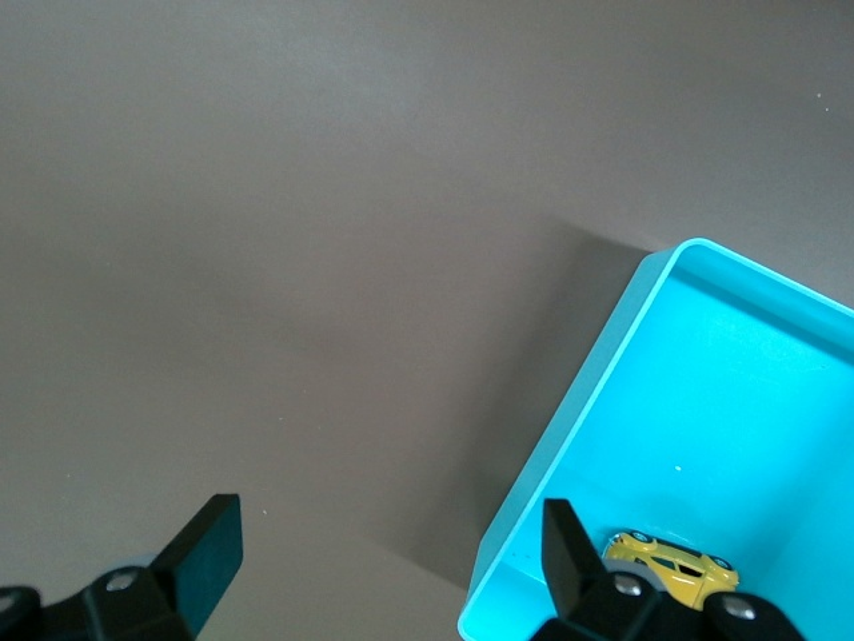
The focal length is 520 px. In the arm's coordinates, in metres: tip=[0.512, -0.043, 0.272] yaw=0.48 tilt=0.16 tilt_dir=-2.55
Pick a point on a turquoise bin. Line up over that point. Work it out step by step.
Turquoise bin: at (698, 433)
Spot straight below the gripper: (465, 349)
Offset right in the image ≈ 0.189 m
Offset up in the image ≈ -0.066 m
Image right, in the arm's axes = (cos(yaw), sin(yaw)) = (cos(0.48), sin(0.48)) = (0.887, 0.462)
Image up, in the arm's axes = (-sin(yaw), cos(yaw)) = (-0.462, 0.887)
Move = offset right * image right + offset up * image up = 0.189 * (0.887, 0.462) + (-0.066) * (-0.462, 0.887) = (0.198, 0.029) m
Goal = tip + move = (0.512, -0.043) + (0.198, 0.029) = (0.710, -0.014) m
Distance to move = sqrt(0.198^2 + 0.029^2) = 0.200 m
Lined up to begin with (within 0.02 m)? 0.200 >= 0.02, so no
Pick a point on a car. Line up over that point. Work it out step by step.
Car: at (689, 573)
Spot straight below the gripper: (465, 349)
Offset right in the image ≈ 0.179 m
Offset up in the image ≈ -0.171 m
Image right, in the arm's axes = (cos(yaw), sin(yaw)) = (cos(0.48), sin(0.48)) = (0.887, 0.462)
Image up, in the arm's axes = (-sin(yaw), cos(yaw)) = (-0.462, 0.887)
Move = offset right * image right + offset up * image up = 0.179 * (0.887, 0.462) + (-0.171) * (-0.462, 0.887) = (0.238, -0.069) m
Goal = tip + move = (0.512, -0.043) + (0.238, -0.069) = (0.750, -0.112) m
Distance to move = sqrt(0.238^2 + (-0.069)^2) = 0.248 m
Lined up to begin with (within 0.02 m)? 0.248 >= 0.02, so no
